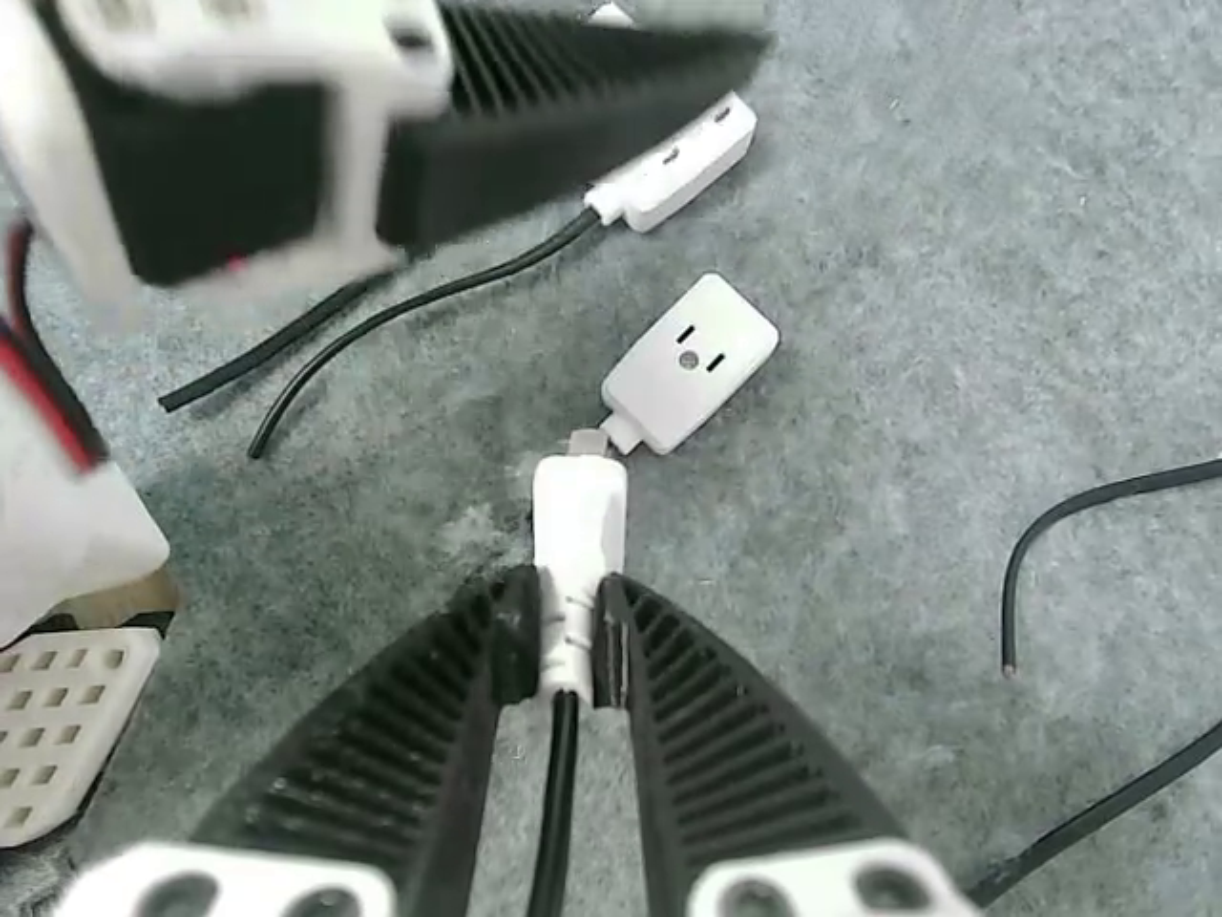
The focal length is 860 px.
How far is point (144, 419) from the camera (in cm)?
25.0
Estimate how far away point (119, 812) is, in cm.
22.6
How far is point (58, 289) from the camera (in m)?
0.257
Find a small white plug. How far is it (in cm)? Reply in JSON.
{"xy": [579, 486], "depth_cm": 14.1}
